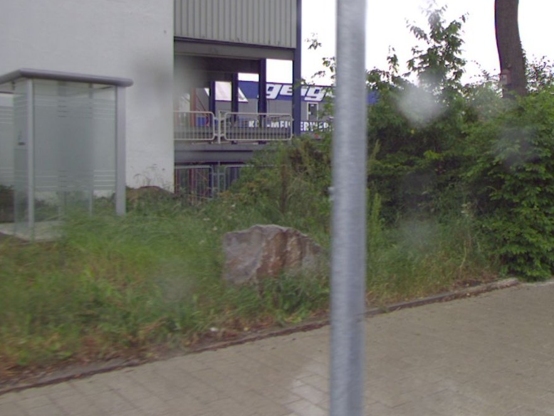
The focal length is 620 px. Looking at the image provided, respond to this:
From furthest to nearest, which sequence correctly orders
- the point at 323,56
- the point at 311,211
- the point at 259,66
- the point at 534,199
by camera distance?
the point at 259,66, the point at 323,56, the point at 311,211, the point at 534,199

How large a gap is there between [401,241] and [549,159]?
240 cm

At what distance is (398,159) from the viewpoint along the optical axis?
384 inches

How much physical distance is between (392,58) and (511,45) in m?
3.69

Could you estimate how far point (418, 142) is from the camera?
1085 cm

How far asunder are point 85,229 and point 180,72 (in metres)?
15.4

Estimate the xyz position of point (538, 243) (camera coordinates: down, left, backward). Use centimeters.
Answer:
(44, -334, -778)

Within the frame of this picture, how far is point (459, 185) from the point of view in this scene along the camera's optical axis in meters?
9.07

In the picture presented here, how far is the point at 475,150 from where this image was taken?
29.0 ft

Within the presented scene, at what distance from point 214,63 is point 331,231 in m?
13.9

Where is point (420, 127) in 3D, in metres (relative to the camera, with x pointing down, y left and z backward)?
(-1.21, -2.25, -9.50)

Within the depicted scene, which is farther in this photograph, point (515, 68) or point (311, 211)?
point (515, 68)

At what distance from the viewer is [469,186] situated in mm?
9253

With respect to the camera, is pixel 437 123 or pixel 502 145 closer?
pixel 502 145

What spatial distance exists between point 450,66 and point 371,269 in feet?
14.0

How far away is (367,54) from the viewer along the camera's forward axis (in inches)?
103

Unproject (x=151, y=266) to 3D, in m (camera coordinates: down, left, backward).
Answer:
(0.60, 1.31, -6.70)

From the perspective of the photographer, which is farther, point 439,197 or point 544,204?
point 439,197

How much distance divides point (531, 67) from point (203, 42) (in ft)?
29.2

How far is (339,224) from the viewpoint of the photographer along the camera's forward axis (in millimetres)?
8658

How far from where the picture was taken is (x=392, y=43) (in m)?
10.2

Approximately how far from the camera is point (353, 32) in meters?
2.62

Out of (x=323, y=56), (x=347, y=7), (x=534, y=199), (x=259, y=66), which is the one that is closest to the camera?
(x=347, y=7)
